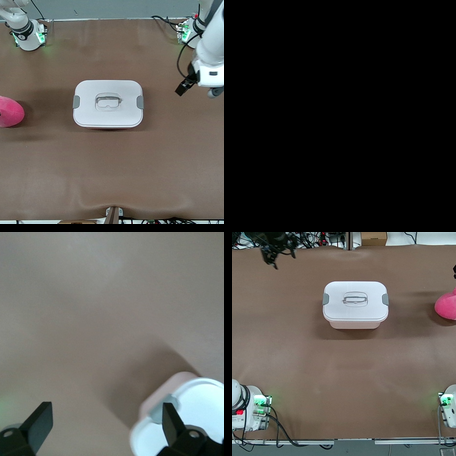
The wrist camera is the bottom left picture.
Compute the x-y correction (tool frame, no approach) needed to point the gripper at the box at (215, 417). 0.201 metres to the right, 0.108 metres down
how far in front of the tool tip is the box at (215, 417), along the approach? 0.199 metres
